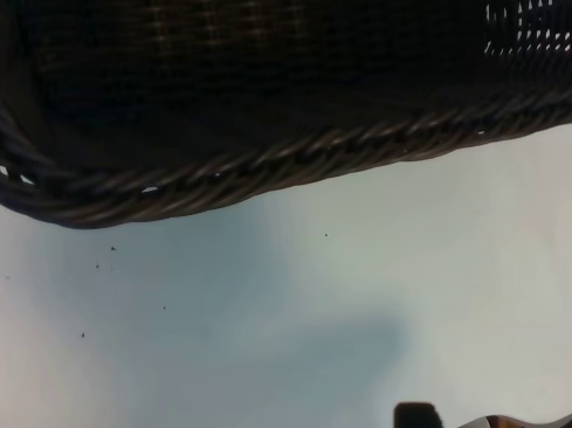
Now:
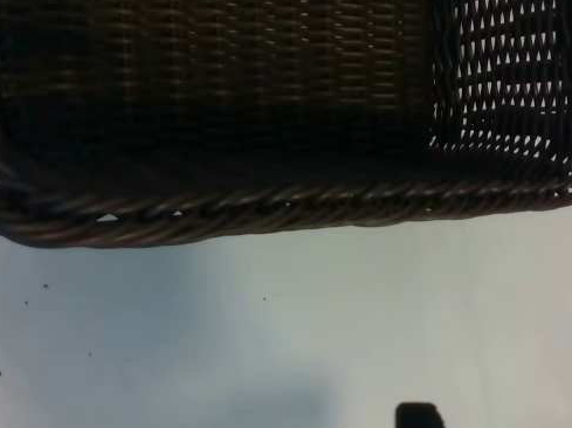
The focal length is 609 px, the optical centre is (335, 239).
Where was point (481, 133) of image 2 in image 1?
[539, 33]
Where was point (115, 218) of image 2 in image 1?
[157, 188]
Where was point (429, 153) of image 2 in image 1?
[485, 62]
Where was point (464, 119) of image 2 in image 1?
[520, 20]
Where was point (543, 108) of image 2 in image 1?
out of view
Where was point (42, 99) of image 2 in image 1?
[80, 68]
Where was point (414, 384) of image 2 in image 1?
[488, 300]
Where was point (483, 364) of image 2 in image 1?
[561, 273]
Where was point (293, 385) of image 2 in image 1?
[364, 314]
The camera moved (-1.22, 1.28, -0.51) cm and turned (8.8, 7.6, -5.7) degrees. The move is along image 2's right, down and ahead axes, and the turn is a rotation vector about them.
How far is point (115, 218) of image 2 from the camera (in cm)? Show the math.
Same point in image 1: (157, 188)
Lens distortion: small
With the camera's turn undone = (157, 188) rotated by (-8.8, -7.6, 5.7) degrees = (68, 259)
Parallax in x = 68 - 115 = -47 px
Pixels from centre = 68 - 335 = -267 px
Depth = (focal length * move right - pixels from centre * move ahead) / parallax = (609 * (-1.22) - (-267) * (-0.51)) / (-47) = (-742.98 - 136.17) / (-47) = -879.15 / (-47) = 18.7 cm
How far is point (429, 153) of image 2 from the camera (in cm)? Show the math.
Same point in image 1: (485, 62)
Lens distortion: small
With the camera's turn undone = (485, 62) rotated by (-8.8, -7.6, 5.7) degrees = (410, 174)
Parallax in y = 174 - 153 = 21 px
Pixels from centre = 174 - 239 = -65 px
Depth = (focal length * move down - pixels from centre * move ahead) / parallax = (609 * 1.28 - (-65) * (-0.51)) / 21 = (779.52 - 33.15) / 21 = 746.37 / 21 = 35.5 cm
